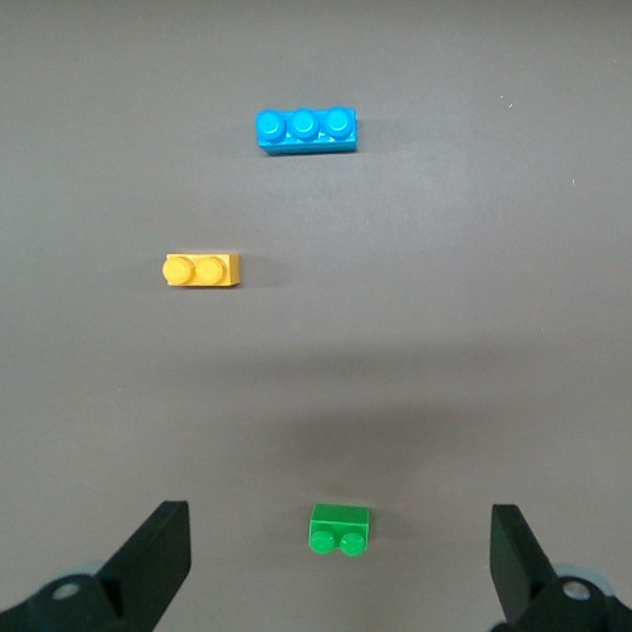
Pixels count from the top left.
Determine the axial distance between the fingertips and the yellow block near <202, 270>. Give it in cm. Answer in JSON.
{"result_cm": 33.6}
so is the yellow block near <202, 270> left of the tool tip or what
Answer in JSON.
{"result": true}
